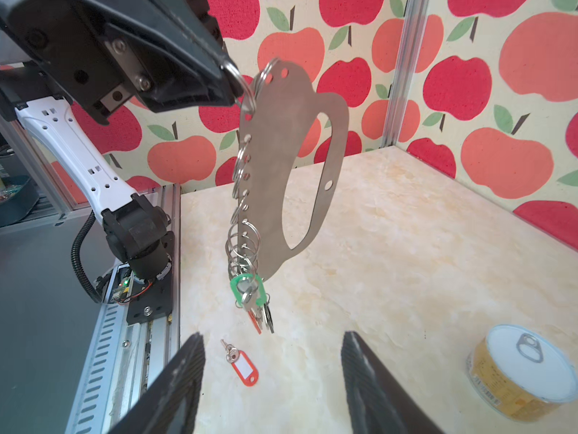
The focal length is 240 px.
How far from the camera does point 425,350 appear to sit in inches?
14.01

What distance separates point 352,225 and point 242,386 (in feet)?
1.177

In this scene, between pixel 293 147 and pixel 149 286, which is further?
pixel 149 286

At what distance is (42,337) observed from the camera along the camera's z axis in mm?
371

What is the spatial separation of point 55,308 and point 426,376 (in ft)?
1.951

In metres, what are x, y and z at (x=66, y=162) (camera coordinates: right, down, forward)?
(-0.331, -0.076, 0.335)

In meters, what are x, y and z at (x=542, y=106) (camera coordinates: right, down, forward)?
(0.497, -0.204, 0.505)

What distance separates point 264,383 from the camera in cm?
32.6

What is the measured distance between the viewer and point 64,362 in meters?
0.344

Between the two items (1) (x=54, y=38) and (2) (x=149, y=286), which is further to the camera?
(2) (x=149, y=286)

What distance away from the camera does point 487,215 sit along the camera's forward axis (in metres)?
0.561

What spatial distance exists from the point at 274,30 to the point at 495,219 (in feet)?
2.117

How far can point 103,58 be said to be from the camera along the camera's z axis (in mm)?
120

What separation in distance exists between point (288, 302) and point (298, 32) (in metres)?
0.607

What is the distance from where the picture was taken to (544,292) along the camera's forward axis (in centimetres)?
42.3

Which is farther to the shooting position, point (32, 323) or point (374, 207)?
point (374, 207)

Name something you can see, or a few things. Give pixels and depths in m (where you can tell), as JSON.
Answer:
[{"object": "keyring", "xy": [289, 150]}, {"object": "red tag", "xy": [244, 366], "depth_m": 0.341}]

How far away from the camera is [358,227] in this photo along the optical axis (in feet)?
1.780
